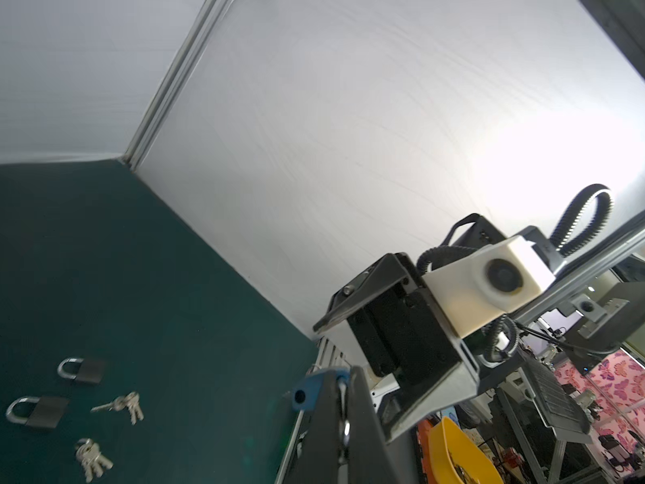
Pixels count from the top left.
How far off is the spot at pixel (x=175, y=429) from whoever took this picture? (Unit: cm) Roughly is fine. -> 44 centimeters
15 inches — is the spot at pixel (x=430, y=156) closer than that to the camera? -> no
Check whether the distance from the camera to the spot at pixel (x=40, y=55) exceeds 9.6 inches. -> yes
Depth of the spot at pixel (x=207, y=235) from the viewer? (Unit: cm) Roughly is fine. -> 82 centimeters
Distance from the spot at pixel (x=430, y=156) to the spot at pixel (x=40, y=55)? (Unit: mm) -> 740 millimeters
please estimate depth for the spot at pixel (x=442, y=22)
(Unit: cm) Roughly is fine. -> 55 centimeters
